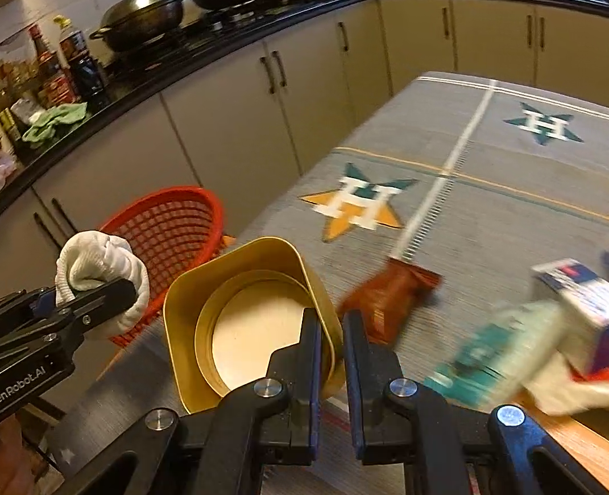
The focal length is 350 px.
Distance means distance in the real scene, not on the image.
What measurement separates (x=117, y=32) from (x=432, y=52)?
50.14 inches

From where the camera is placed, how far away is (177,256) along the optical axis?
0.454 metres

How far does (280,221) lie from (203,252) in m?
0.075

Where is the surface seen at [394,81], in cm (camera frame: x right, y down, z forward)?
(43.9, -82.0, 155.0)

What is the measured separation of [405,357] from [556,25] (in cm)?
142.6

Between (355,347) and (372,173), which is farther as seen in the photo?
(372,173)

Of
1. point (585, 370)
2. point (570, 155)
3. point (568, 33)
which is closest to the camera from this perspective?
point (585, 370)

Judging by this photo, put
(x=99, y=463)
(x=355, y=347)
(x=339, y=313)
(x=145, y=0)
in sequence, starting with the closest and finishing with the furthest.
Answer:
(x=99, y=463)
(x=355, y=347)
(x=339, y=313)
(x=145, y=0)

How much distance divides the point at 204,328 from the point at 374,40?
1.597m

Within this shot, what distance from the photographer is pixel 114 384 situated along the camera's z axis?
0.748 ft

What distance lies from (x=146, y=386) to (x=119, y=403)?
0.029 meters

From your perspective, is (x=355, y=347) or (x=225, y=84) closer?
(x=355, y=347)

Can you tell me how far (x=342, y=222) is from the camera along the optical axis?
0.978ft

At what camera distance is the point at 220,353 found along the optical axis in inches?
5.44

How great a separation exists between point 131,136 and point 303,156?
68.5 cm

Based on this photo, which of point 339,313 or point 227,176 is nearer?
point 339,313

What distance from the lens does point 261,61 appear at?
96.3 centimetres

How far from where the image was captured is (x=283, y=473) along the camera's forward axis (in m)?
0.167

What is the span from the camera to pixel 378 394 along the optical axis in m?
0.078

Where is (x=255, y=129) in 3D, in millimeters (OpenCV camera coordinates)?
(-157, -368, 1047)

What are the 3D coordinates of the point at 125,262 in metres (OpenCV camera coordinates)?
(-0.106, 0.010, 0.188)

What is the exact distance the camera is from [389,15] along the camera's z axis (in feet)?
4.246

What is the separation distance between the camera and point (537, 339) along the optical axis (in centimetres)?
13.8
